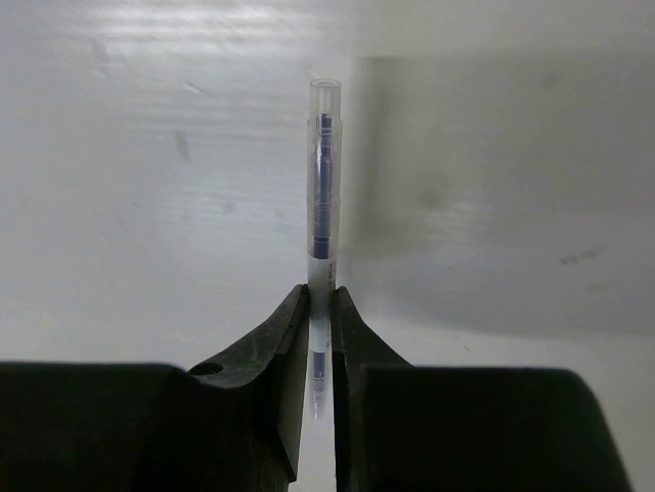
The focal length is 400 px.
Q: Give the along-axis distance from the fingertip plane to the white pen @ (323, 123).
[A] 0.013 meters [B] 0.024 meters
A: [B] 0.024 meters
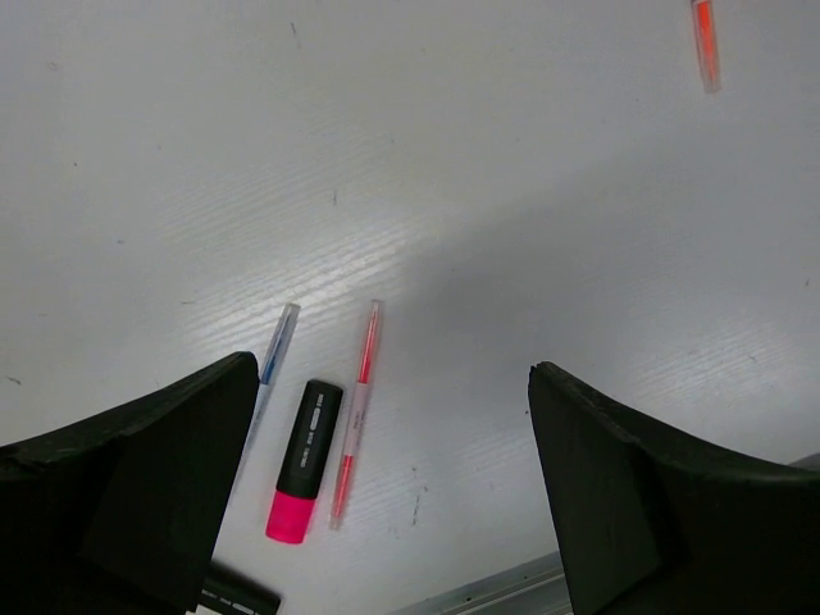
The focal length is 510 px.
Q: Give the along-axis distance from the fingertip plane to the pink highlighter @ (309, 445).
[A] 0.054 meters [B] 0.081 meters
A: [A] 0.054 meters
